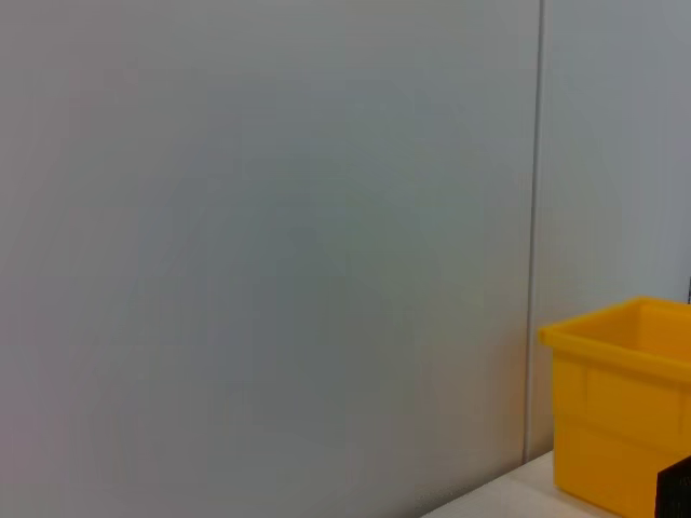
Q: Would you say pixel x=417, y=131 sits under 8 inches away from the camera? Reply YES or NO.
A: NO
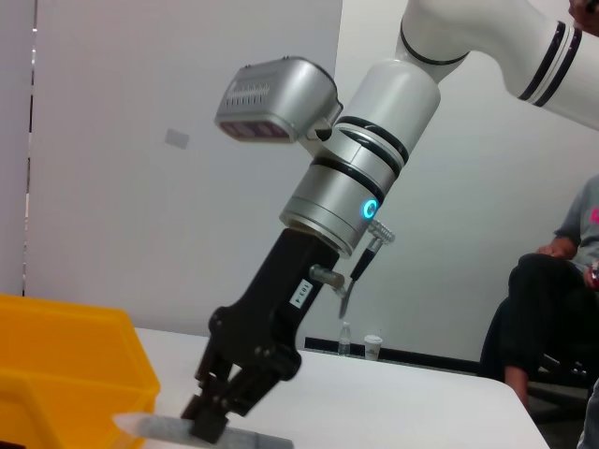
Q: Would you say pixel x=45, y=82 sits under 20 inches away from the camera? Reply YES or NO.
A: NO
